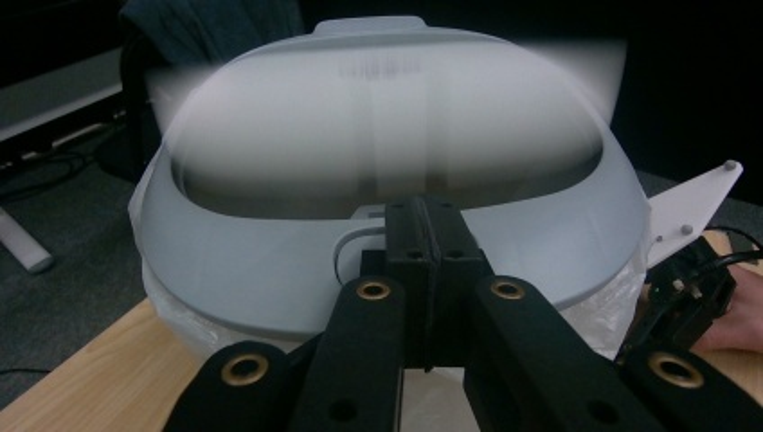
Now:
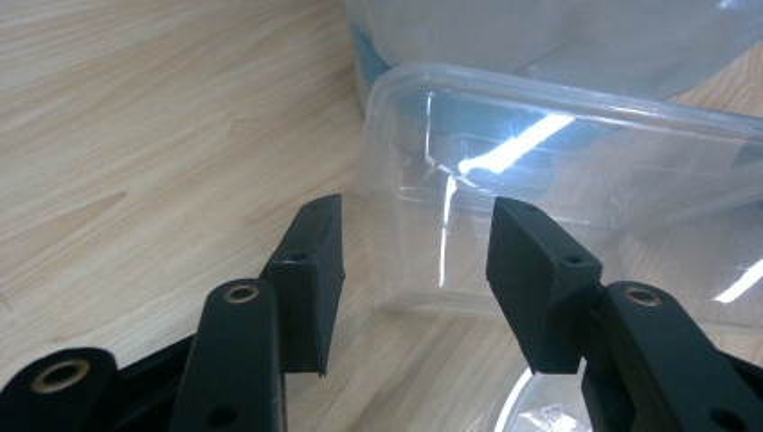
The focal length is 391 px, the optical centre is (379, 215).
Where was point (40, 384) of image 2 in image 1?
on the gripper
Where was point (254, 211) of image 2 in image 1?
out of view
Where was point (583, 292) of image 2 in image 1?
on the gripper
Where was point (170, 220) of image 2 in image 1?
out of view
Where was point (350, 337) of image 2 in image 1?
out of view
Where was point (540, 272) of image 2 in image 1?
on the gripper
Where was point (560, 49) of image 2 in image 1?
out of view
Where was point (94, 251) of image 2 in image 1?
out of view
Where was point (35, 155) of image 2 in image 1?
out of view
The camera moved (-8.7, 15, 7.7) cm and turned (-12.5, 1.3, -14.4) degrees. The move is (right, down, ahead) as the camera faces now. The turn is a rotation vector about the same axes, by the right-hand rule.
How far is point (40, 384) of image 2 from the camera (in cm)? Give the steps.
Same point in image 1: it moves with the camera, so can't triangulate
Depth: about 5.3 cm
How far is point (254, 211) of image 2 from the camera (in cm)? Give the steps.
Same point in image 1: out of view, so can't triangulate
Depth: about 20.3 cm
